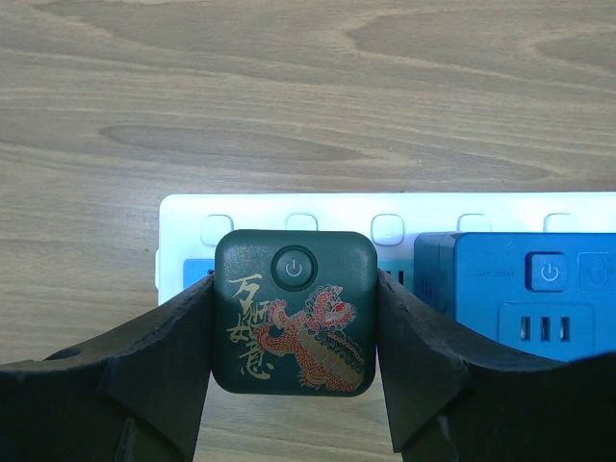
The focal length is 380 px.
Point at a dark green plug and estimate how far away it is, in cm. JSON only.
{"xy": [294, 311], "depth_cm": 12.6}
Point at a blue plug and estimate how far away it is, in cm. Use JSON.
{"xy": [520, 293], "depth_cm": 12.2}
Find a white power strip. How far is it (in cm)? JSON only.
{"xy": [290, 215], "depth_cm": 18.7}
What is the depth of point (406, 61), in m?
0.214
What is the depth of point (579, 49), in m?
0.209
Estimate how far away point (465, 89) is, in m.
0.212
